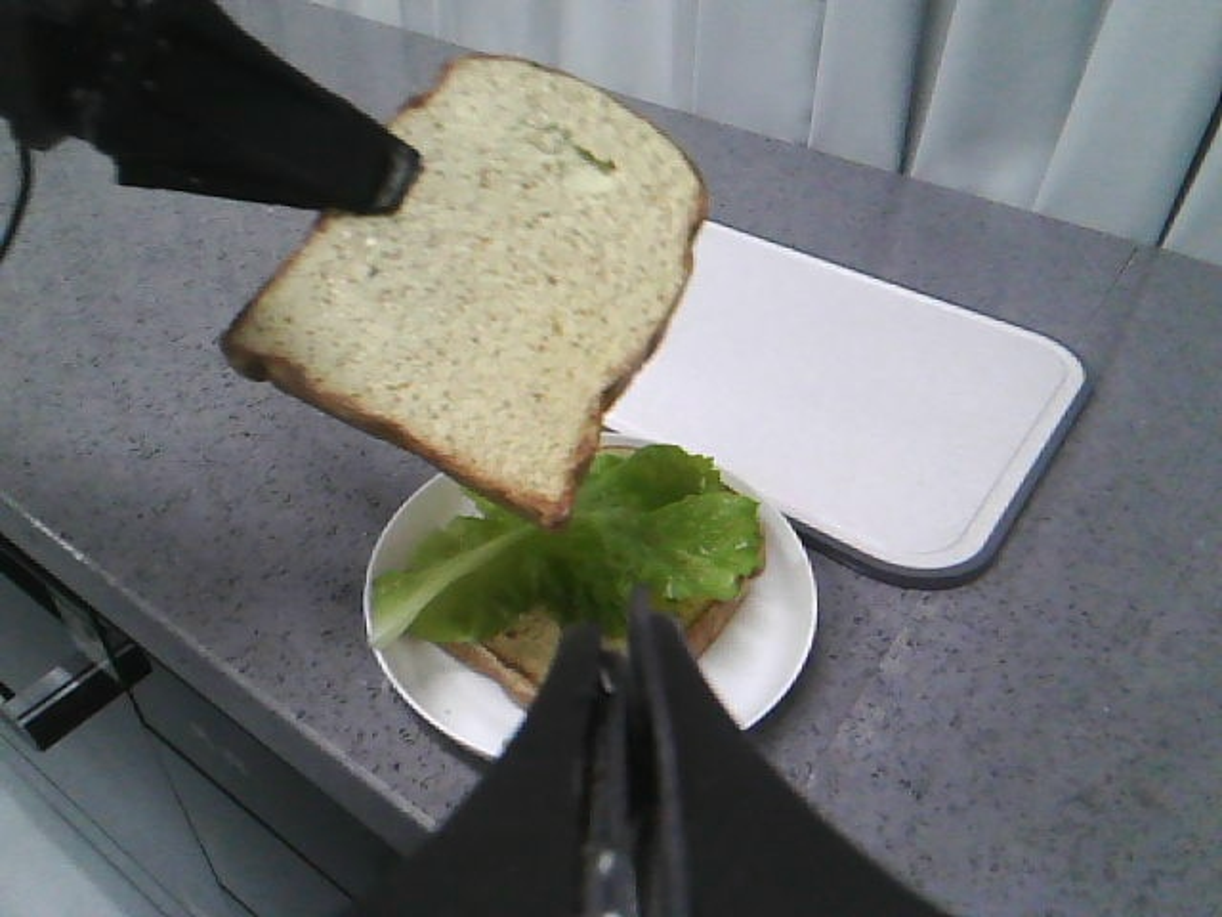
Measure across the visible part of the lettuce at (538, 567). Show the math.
Actual size ≈ 15.8 cm
Opposite edges: (373, 622), (748, 499)
Size in pixels = sqrt((748 - 373)^2 + (622 - 499)^2) = 395 px
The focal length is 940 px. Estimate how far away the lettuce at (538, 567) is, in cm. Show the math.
Distance = focal length * actual size / size in pixels = 940 * 15.8 / 395 = 37.6 cm
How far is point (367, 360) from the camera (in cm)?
27.5
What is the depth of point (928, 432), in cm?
49.3
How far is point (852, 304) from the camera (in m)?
0.593
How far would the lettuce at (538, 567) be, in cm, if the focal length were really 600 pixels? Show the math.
Distance = focal length * actual size / size in pixels = 600 * 15.8 / 395 = 24.0 cm
